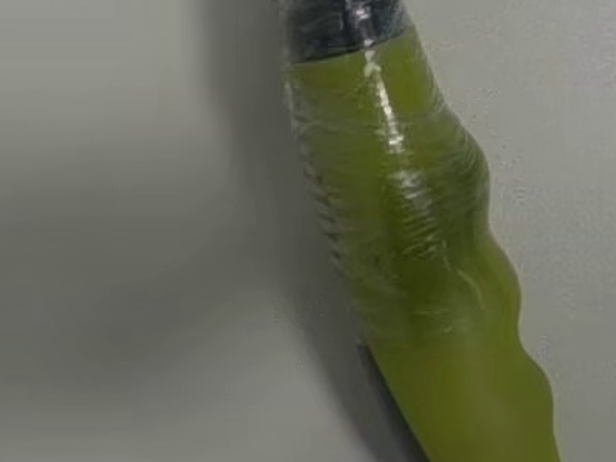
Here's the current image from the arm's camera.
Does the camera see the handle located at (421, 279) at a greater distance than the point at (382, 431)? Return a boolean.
false
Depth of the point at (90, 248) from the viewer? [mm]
181 mm
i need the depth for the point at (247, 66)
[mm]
176 mm
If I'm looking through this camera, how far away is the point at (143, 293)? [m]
0.183 m
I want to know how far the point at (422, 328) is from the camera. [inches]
6.3 in
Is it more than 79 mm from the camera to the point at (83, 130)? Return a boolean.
true
